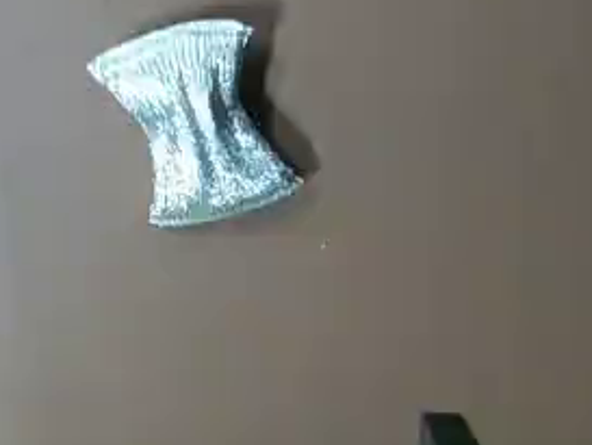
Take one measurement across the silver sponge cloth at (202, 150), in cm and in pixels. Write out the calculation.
Physical size ≈ 11.9 cm
Edge pixels: (162, 29), (226, 218)
Apparent size = √((226 − 162)² + (218 − 29)²) = 200 px
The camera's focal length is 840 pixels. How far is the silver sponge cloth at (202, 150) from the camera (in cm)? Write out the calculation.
Depth = focal length × physical size ÷ apparent size = 840 × 11.9 ÷ 200 = 50.0 cm
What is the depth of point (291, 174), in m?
0.500
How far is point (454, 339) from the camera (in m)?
0.533
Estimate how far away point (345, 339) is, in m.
0.535
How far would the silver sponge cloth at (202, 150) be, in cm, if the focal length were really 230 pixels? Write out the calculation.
Depth = focal length × physical size ÷ apparent size = 230 × 11.9 ÷ 200 = 13.7 cm
